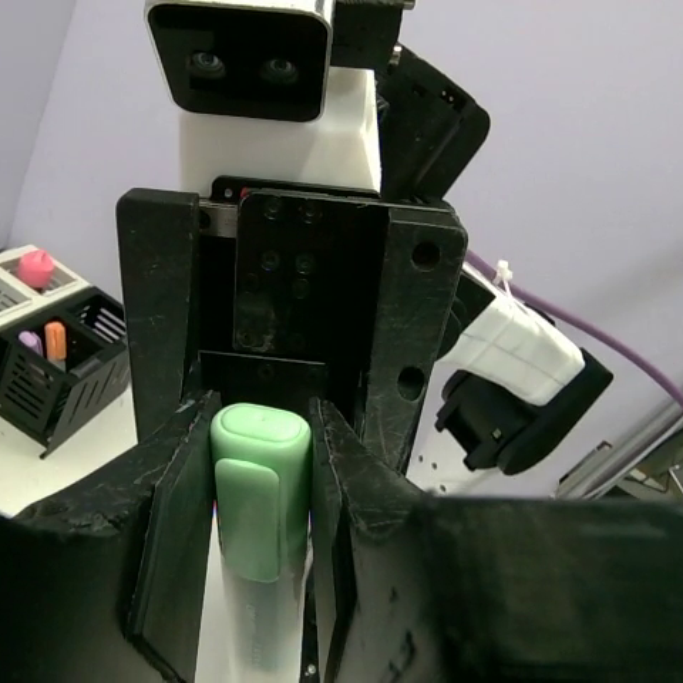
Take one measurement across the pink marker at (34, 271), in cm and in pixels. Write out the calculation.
Physical span ~ 4.9 cm
Edges: (29, 285), (42, 251)
Span in the image = sqrt((42 - 29)**2 + (285 - 251)**2) = 36 px
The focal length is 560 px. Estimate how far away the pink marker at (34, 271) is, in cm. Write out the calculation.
Distance from the camera = focal length * physical span / span in the image = 560 * 4.9 / 36 = 76.2 cm
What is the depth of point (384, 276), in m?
0.15
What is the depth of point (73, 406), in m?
0.67
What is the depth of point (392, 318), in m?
0.15
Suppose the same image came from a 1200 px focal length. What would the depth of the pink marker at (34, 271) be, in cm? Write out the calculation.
Distance from the camera = focal length * physical span / span in the image = 1200 * 4.9 / 36 = 163.3 cm
